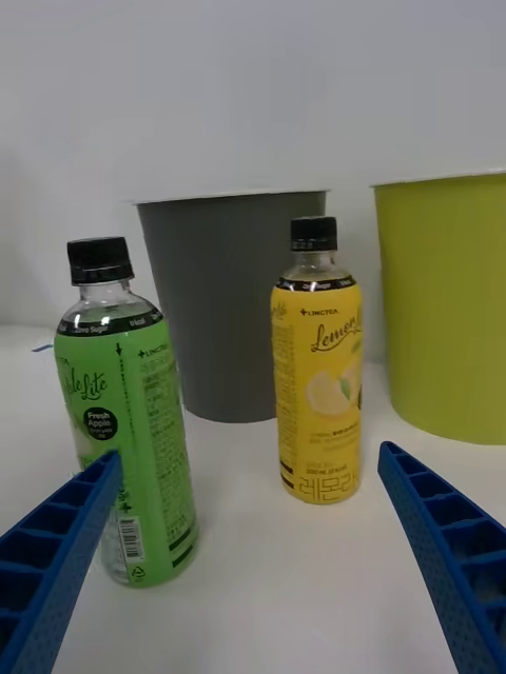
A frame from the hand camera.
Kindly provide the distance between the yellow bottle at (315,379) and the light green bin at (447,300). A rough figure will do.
~14 cm.

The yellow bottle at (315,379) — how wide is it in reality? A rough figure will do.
~6 cm.

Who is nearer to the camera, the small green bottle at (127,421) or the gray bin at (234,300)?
The small green bottle.

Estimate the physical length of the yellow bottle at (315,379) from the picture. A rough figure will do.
~20 cm.

